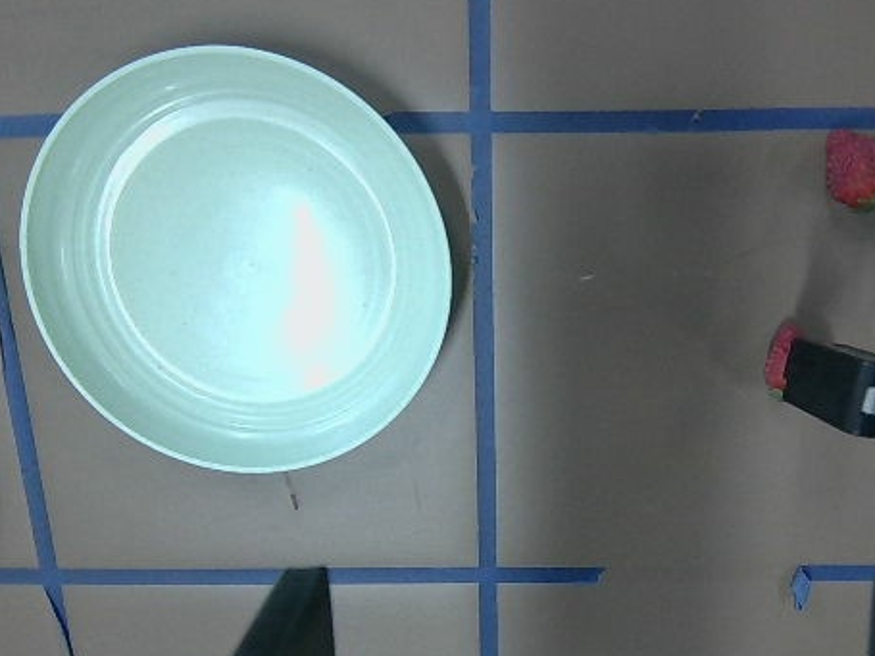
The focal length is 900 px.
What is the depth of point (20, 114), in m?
0.414
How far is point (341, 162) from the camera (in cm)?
41.5
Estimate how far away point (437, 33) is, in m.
0.403
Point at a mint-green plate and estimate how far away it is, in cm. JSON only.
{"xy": [235, 237], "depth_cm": 42.7}
